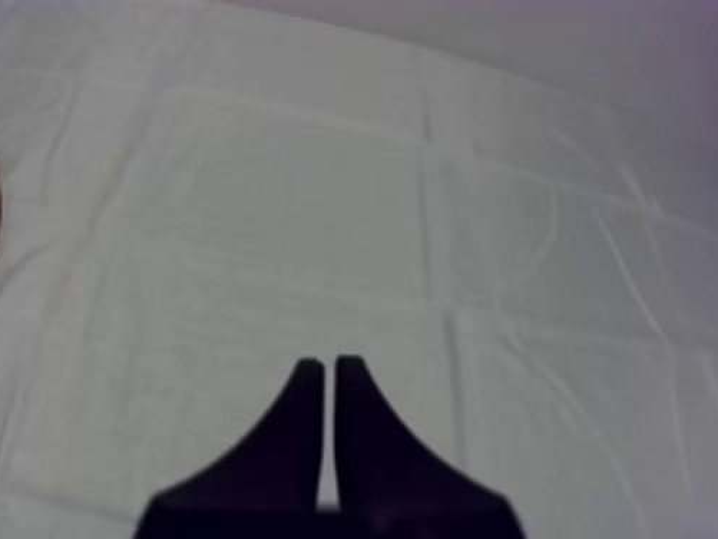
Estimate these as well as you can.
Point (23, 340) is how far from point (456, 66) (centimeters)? 51.6 centimeters
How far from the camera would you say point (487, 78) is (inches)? 23.6 inches
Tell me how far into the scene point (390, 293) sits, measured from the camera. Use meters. 0.354 meters
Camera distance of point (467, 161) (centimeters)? 47.7 centimeters
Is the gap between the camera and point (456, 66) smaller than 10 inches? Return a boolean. false
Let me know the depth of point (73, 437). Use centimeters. 24.0 centimeters
